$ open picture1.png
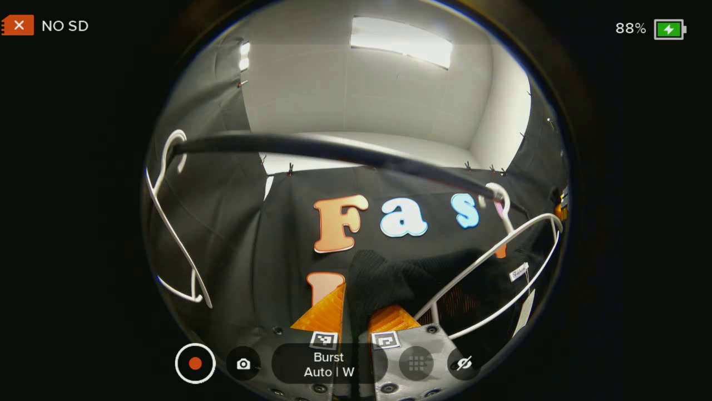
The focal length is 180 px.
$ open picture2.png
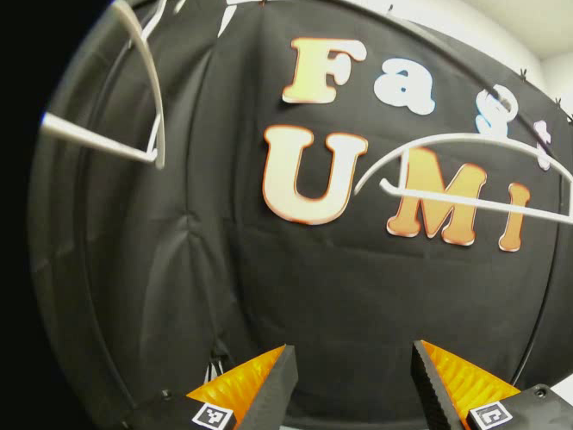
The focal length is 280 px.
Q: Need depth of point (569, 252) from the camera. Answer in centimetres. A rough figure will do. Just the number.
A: 59
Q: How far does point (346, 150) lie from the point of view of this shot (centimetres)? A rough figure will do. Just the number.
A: 79
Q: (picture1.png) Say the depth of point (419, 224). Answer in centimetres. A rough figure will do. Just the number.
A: 77
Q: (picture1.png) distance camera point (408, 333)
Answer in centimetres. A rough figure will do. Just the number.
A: 7
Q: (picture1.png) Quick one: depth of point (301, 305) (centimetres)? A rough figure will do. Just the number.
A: 53
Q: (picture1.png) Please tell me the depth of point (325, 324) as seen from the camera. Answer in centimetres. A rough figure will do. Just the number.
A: 8
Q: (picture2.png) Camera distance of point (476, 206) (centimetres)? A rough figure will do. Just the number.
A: 71
